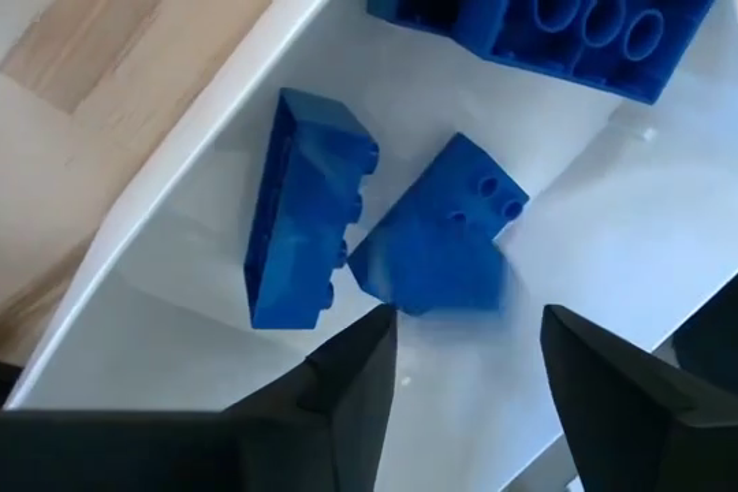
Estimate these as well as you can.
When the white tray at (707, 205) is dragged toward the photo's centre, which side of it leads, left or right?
left
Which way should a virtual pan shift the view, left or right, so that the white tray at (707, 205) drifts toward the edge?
left
